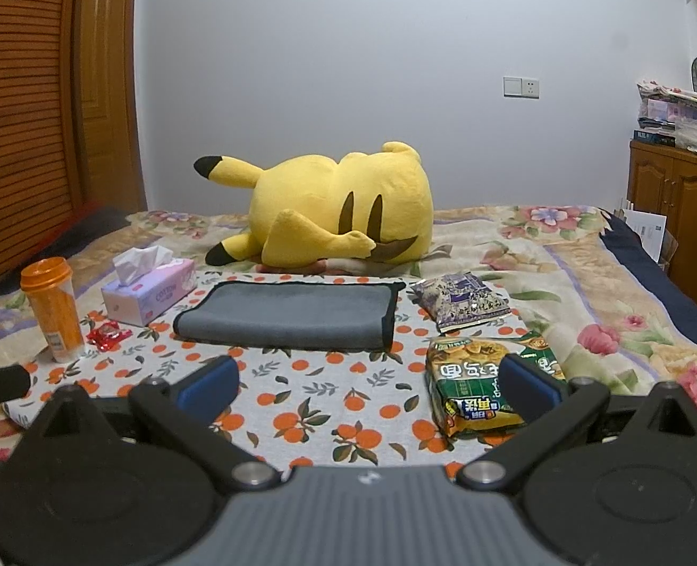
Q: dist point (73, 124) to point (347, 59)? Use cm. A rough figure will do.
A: Approximately 119 centimetres.
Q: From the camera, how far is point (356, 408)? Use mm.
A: Approximately 379 millimetres.
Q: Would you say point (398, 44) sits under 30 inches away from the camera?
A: No.
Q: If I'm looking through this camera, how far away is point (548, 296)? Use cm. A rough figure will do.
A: Approximately 60 centimetres.
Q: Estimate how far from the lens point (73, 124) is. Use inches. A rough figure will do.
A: Approximately 34 inches.
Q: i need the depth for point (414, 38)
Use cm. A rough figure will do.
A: Approximately 147 centimetres.
